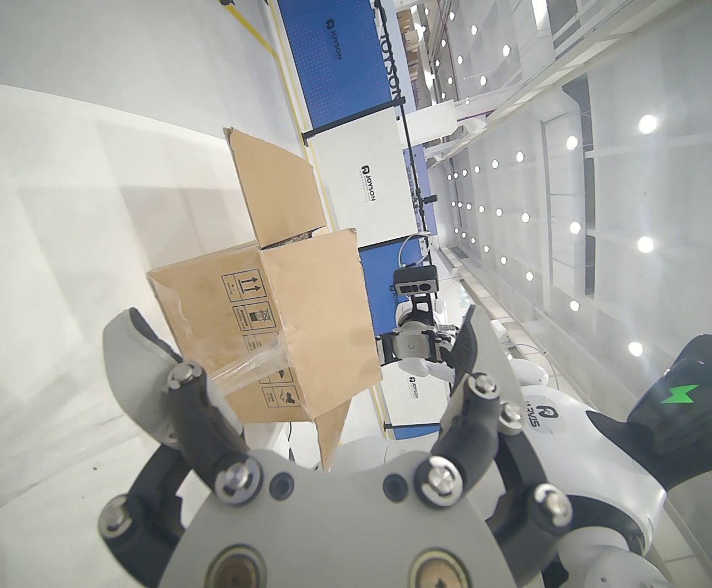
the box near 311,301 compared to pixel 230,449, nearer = pixel 230,449
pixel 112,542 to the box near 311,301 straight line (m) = 0.263
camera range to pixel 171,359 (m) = 0.086
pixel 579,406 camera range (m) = 0.479
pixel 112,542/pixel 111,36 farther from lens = pixel 111,36
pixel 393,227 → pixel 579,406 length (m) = 2.818
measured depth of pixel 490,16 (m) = 4.754
